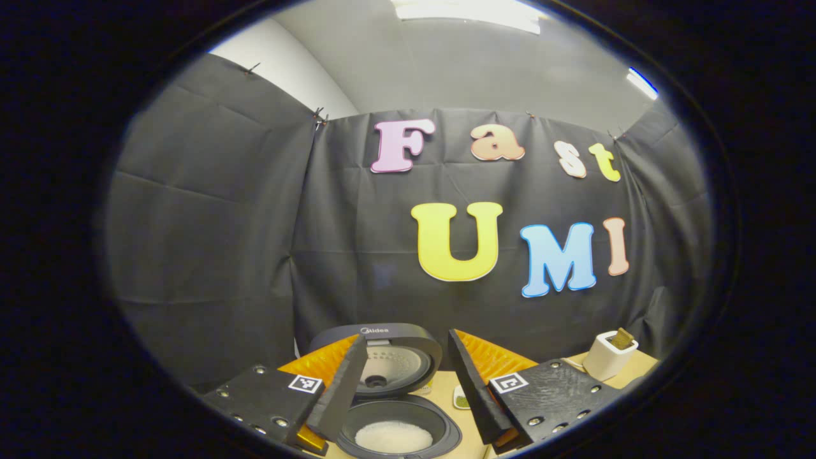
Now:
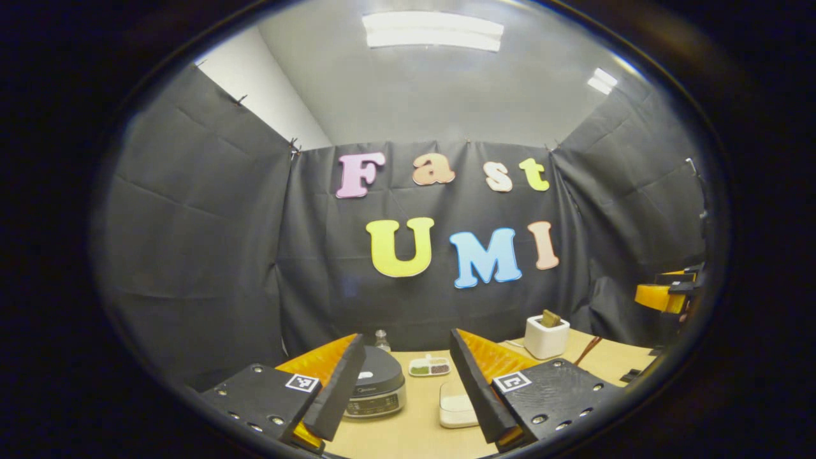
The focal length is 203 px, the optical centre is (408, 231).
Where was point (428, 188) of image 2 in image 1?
[492, 165]
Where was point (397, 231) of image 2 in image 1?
[454, 218]
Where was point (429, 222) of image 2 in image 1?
[497, 208]
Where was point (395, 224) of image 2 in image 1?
[451, 209]
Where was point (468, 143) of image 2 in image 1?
[532, 118]
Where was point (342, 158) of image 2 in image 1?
[378, 125]
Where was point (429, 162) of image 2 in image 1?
[491, 134]
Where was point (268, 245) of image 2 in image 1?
[280, 233]
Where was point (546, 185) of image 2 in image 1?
[617, 175]
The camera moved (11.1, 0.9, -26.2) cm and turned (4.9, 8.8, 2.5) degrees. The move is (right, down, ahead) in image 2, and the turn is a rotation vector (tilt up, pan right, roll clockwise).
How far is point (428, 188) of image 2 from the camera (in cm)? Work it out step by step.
Match in image 1: (492, 165)
Lens distortion: too large to triangulate
Depth ~ 108.0 cm
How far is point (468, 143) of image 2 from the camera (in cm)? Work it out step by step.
Match in image 1: (532, 118)
Lens distortion: too large to triangulate
Depth ~ 118.7 cm
